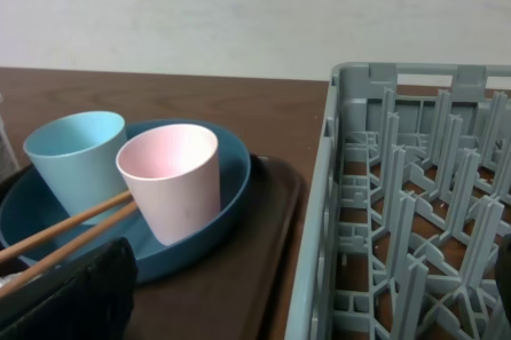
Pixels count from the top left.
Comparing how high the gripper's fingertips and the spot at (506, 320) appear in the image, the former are higher.
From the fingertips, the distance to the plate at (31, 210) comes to 32 cm.
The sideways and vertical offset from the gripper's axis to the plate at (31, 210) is 23 cm to the left and 12 cm down.
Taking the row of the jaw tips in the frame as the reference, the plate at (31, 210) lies above it.
